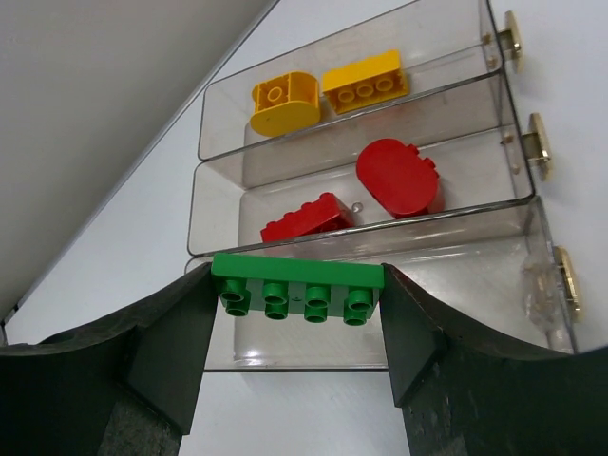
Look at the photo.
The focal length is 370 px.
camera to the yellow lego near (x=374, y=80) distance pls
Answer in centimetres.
28.9 cm

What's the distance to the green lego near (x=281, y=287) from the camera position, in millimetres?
136 mm

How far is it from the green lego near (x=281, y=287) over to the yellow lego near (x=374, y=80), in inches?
8.4 in

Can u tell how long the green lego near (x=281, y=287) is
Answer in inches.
2.4 in

